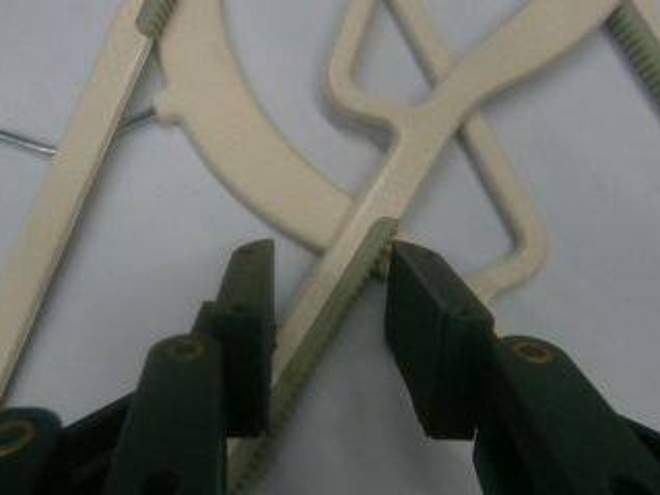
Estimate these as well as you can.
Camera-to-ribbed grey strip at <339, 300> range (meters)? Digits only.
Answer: 0.108
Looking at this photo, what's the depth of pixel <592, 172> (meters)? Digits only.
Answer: 0.122
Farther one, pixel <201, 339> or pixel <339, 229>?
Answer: pixel <339, 229>
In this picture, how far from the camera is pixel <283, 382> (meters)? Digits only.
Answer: 0.102
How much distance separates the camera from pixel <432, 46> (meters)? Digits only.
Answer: 0.122
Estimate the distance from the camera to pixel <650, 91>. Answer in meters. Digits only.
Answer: 0.127
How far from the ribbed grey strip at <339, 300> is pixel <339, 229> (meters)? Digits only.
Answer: 0.018
